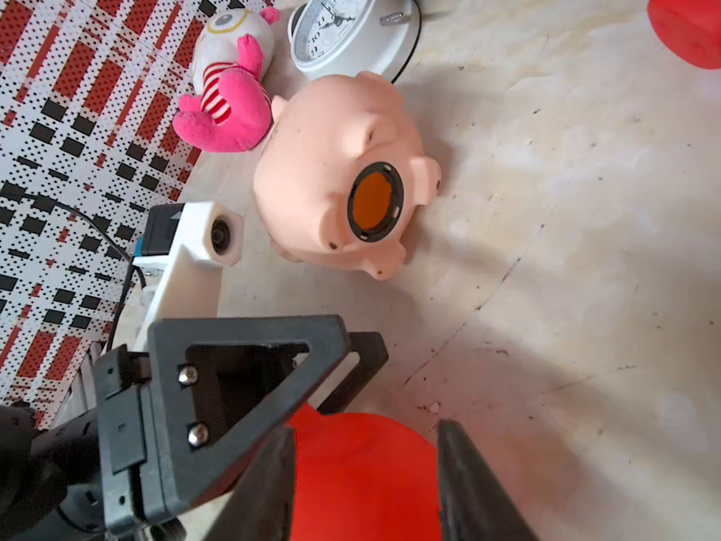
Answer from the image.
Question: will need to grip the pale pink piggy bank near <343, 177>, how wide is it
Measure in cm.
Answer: 10.7 cm.

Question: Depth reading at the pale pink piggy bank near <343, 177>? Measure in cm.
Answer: 20.9 cm.

